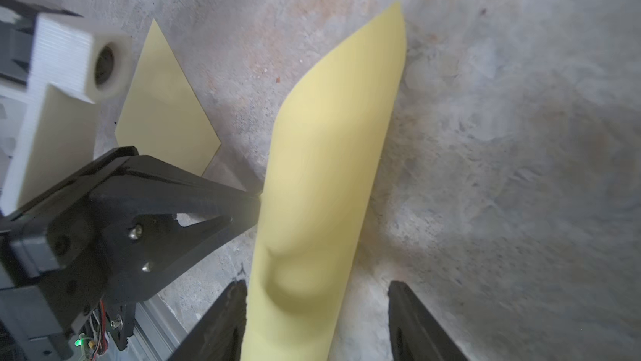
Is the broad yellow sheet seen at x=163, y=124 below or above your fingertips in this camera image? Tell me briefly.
In the camera image, the broad yellow sheet seen at x=163, y=124 is above the fingertips.
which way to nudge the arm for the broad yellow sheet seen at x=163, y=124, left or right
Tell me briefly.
Left for the broad yellow sheet seen at x=163, y=124.
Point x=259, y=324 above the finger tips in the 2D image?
No.
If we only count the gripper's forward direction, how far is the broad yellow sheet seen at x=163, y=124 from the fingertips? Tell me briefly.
About 16 cm along the axis.
